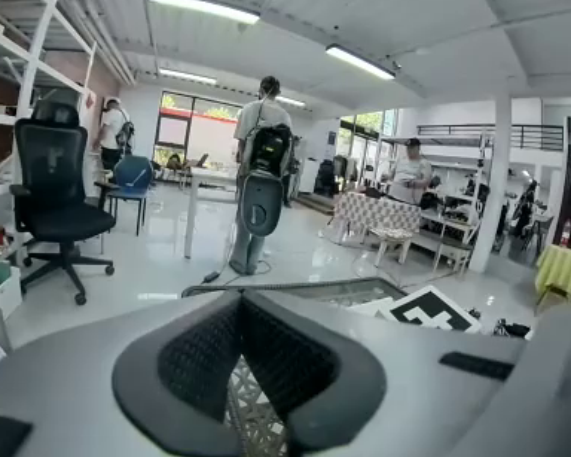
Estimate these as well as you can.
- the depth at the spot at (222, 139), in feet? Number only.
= 14.9
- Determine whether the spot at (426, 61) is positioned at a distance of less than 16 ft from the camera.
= yep
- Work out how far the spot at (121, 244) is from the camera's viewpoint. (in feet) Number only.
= 5.8
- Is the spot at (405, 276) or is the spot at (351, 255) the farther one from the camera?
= spot at (351, 255)
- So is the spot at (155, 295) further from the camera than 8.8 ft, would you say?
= nope
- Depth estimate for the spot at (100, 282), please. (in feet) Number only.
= 4.0
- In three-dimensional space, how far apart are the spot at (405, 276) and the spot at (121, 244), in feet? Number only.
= 10.0
